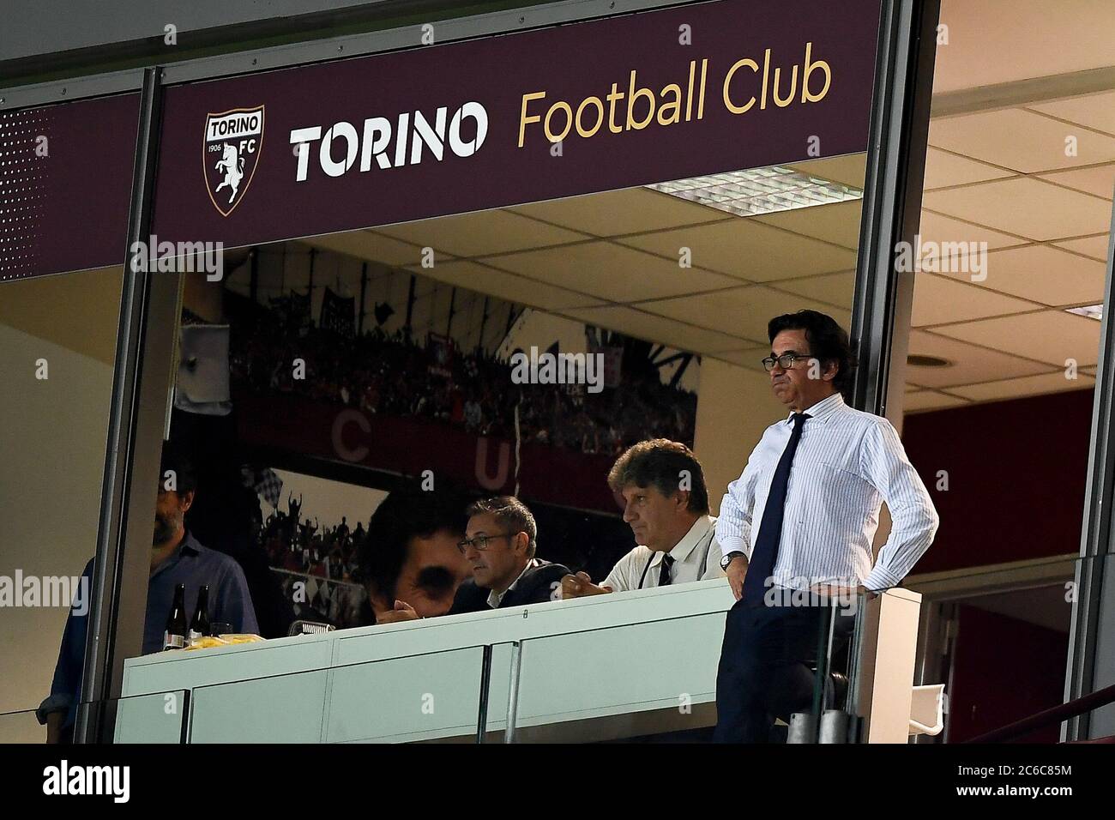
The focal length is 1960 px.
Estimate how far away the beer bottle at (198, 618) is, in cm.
628.9
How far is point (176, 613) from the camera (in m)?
6.309
